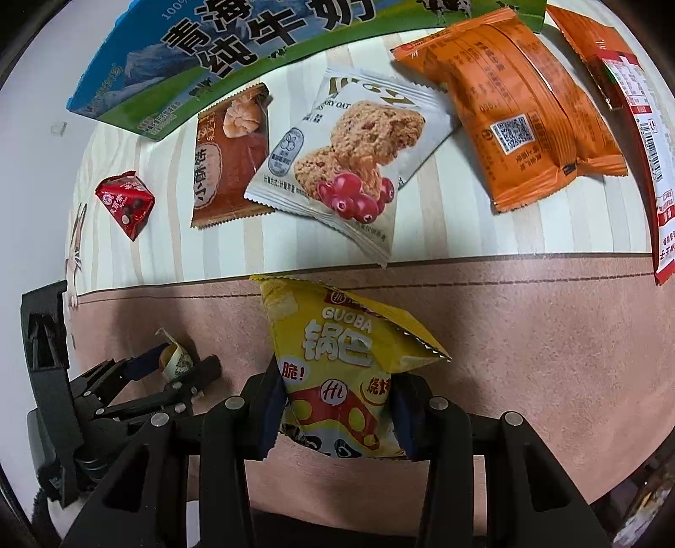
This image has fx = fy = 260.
how far away is the yellow Guoba bag located at [338, 358] from the camera in this shot
(Unit: cm) -> 9.4
How far away from the viewer does the orange packet located at [519, 106] sit in cm? -> 7.8
Quick one: depth of point [273, 298] in cm? -> 10.5
Which is closest to the camera between the brown packet located at [228, 165] and point [377, 92]? -> point [377, 92]
the depth at point [236, 112] in cm? -> 14.9
Give me the direct distance from the brown packet located at [228, 165] to the orange packet located at [519, 106]. (Unit: cm) -> 17.9
point [400, 395] further from lens than point [300, 114]
Write 1 for yes and 0 for no. -> 0
Give the depth of point [336, 421] relative to the camera. (Unit: cm) -> 9.0
